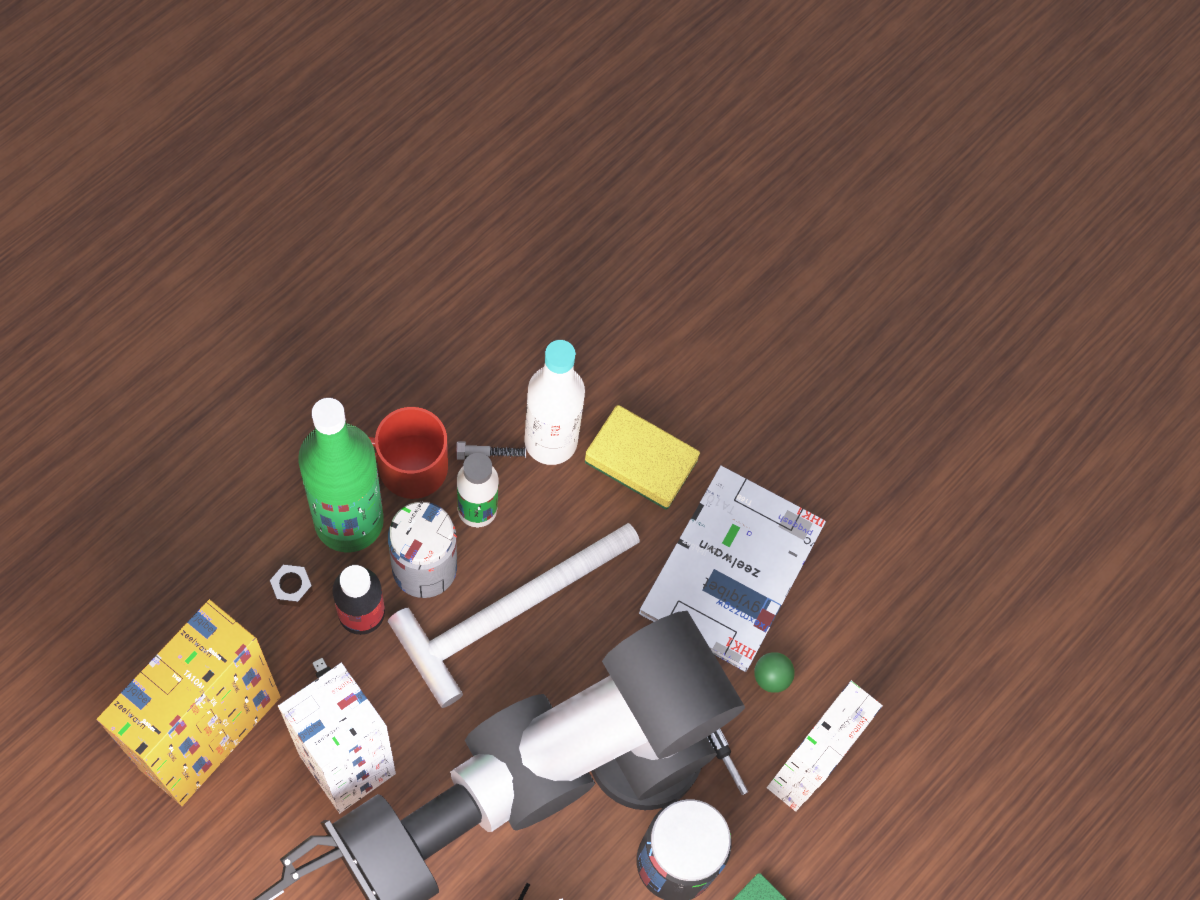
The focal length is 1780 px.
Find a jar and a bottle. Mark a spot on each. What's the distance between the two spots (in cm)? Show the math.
Jar: at (683, 850), depth ≈ 170.1 cm
Bottle: at (341, 480), depth ≈ 175.5 cm
Difference in the image plane ≈ 48.6 cm
Depth difference = 175.5 - 170.1 = 5.4 cm
Distance = √(difference in the image plane² + depth difference²) = √(48.6² + 5.4²) = 48.9 cm
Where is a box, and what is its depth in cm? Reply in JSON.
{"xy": [339, 737], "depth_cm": 163.8}
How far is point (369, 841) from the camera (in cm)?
165.9
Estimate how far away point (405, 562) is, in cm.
182.6
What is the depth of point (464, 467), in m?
1.846
